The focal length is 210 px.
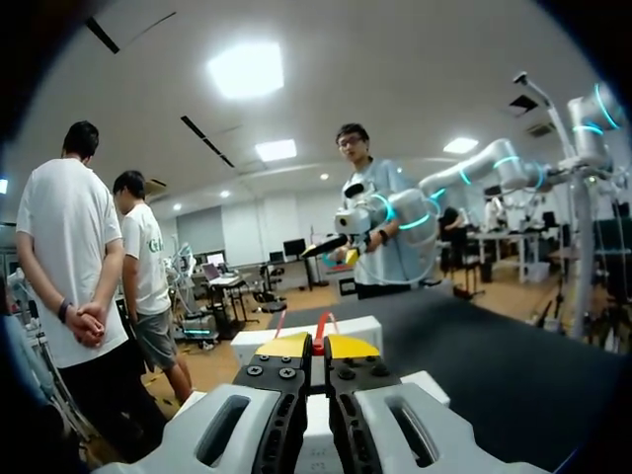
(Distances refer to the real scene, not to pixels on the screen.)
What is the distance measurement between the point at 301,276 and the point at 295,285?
0.858ft

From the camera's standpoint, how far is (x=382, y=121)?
8.549 feet

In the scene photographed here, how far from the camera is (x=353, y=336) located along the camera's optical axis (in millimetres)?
341

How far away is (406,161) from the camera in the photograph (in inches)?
162.82

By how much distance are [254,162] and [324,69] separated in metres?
2.230

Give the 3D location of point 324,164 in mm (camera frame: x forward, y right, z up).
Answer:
(3869, 78, 1541)

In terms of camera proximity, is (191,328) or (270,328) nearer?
(270,328)

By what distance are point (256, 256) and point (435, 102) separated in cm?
474.1

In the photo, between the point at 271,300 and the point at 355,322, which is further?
the point at 271,300

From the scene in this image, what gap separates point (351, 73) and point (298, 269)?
13.801 feet

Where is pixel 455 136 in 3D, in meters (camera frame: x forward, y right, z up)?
(3.003, 2.589, 2.049)

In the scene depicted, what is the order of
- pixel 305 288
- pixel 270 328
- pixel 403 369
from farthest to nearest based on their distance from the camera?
1. pixel 305 288
2. pixel 270 328
3. pixel 403 369

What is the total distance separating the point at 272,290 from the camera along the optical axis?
4.872 meters

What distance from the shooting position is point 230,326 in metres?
2.580

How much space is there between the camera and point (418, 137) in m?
3.139

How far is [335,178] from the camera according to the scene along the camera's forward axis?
15.319 feet

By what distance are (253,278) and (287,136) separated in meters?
2.304

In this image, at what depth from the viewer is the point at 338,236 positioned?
59.9 cm

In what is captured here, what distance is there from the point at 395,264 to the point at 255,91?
76.24 inches

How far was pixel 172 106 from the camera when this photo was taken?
1362mm

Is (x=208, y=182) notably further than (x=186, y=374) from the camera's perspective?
Yes

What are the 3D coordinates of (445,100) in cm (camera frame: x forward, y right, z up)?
(193.2, 168.2, 192.7)

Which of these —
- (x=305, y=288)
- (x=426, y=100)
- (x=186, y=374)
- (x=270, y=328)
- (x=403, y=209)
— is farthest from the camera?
(x=305, y=288)
